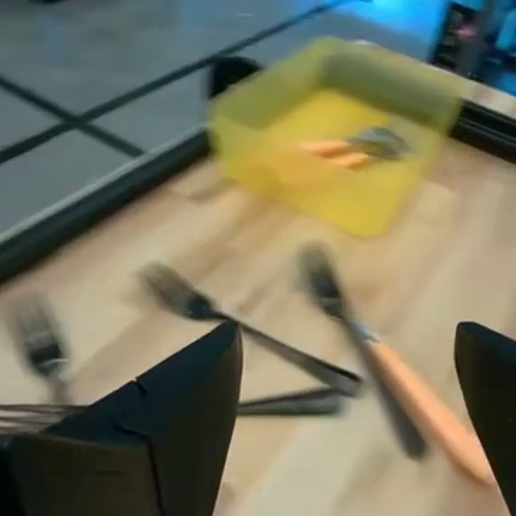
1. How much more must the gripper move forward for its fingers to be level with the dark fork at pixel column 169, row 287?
Around 8.7 inches.
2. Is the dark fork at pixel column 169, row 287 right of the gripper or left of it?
Left.
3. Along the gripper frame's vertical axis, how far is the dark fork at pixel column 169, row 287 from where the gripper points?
Down by 3.1 inches.
